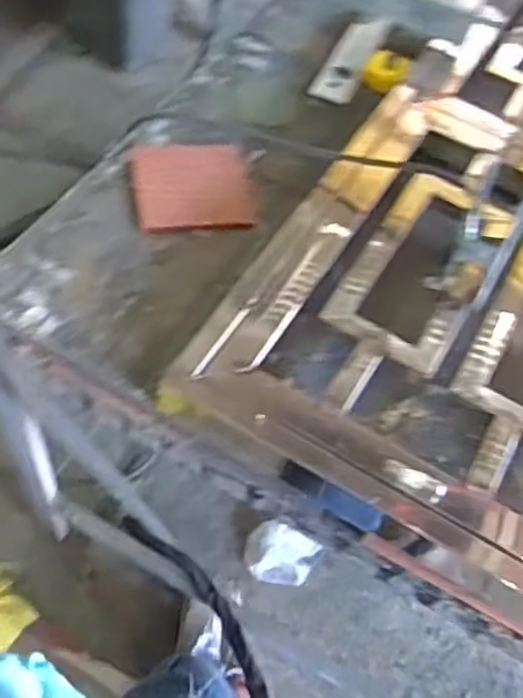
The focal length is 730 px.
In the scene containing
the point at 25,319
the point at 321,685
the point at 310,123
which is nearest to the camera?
the point at 25,319

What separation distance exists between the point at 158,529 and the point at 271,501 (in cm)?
45.8

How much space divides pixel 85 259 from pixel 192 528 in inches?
27.03

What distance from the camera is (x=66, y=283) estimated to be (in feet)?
2.578

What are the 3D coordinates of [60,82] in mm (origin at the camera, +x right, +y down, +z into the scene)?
(-521, -690, 1887)

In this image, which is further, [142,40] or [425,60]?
[142,40]

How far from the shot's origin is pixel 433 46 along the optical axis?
1047 millimetres

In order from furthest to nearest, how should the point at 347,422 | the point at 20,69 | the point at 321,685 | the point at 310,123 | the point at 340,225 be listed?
the point at 20,69
the point at 321,685
the point at 310,123
the point at 340,225
the point at 347,422

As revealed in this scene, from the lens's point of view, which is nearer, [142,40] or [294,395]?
[294,395]

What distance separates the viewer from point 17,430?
0.970 m

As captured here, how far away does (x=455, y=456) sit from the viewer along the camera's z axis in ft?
2.426

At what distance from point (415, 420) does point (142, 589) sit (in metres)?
0.691

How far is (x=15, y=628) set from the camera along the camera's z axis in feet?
3.575

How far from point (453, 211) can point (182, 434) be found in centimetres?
40.1

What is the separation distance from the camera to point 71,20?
1853 mm

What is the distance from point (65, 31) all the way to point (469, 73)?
1.219 m

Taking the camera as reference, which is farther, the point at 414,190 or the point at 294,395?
the point at 414,190

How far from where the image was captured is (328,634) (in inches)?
50.54

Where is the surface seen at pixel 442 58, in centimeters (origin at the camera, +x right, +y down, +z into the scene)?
(25.1, -40.3, 103.3)

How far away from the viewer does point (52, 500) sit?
3.696ft

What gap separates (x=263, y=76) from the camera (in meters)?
1.040

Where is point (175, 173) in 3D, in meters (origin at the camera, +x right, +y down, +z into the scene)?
(-0.106, -0.217, 0.905)

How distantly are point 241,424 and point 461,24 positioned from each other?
27.37 inches
